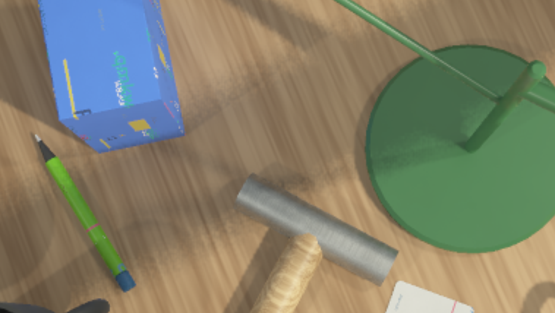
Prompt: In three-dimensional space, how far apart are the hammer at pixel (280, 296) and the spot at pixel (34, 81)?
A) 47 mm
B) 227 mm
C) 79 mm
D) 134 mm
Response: B) 227 mm

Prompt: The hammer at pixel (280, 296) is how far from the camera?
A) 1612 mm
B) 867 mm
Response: B) 867 mm

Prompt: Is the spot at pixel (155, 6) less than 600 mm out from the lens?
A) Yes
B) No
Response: B) No

